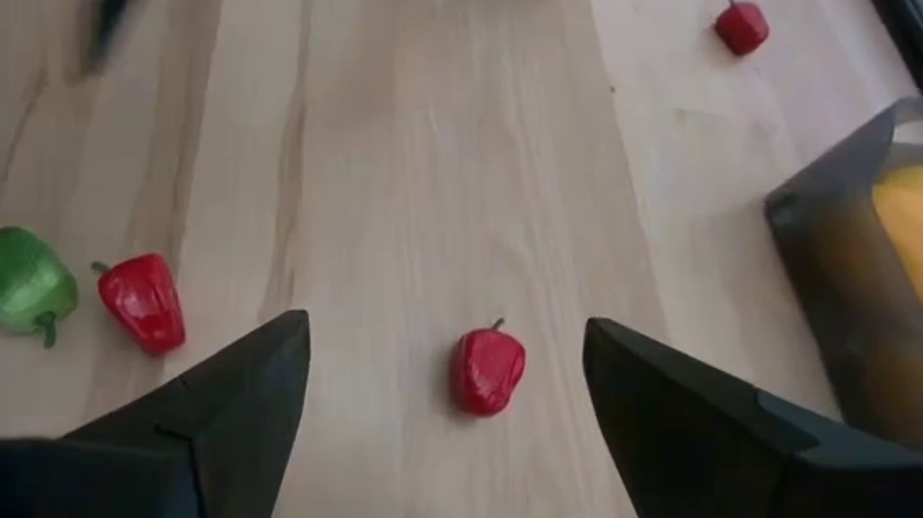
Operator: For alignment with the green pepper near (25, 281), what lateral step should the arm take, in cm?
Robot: left by 14.2
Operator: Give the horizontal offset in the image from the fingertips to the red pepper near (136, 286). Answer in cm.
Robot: left by 10.7
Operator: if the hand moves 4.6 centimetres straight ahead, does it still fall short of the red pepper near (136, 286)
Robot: yes
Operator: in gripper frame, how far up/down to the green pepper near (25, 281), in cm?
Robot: down by 2.1
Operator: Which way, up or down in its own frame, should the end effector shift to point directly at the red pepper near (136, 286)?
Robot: down
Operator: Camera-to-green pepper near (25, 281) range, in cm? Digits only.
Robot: 18.2
